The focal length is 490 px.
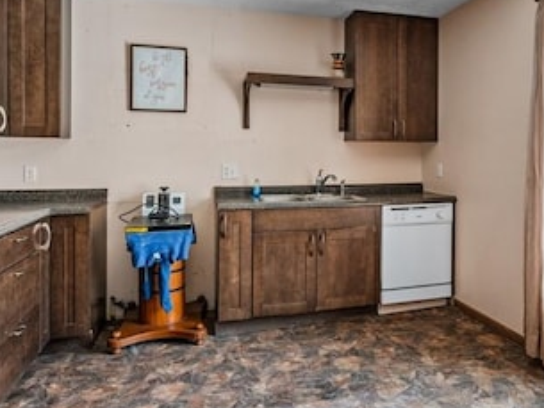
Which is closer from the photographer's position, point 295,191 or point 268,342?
point 268,342

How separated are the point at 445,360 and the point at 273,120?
2.28m

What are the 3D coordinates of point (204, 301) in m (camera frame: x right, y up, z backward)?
(-0.48, -0.74, -4.07)

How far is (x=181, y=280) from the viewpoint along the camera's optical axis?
12.0 ft

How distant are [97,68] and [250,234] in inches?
67.5

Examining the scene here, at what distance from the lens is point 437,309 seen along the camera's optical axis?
3856 millimetres

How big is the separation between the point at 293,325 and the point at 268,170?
1.26m

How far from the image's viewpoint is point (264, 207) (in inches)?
141

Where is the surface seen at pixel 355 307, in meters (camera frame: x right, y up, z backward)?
(0.66, -0.77, -3.76)

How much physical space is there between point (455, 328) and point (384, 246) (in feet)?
2.57

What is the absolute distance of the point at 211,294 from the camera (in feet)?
13.5

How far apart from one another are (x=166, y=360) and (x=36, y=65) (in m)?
2.10

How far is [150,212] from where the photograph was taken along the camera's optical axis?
12.4ft

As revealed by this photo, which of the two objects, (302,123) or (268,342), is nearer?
(268,342)

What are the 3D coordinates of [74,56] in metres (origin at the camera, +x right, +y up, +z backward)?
(-1.42, 1.12, -3.88)

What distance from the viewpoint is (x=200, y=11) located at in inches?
155

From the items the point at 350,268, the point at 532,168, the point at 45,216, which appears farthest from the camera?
the point at 350,268

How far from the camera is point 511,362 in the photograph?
283 cm

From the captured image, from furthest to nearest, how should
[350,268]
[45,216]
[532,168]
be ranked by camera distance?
[350,268] > [45,216] > [532,168]

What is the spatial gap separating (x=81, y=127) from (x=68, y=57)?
1.67ft

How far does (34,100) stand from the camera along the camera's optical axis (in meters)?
3.54

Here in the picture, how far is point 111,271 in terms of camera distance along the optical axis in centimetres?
406

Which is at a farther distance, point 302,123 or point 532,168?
point 302,123
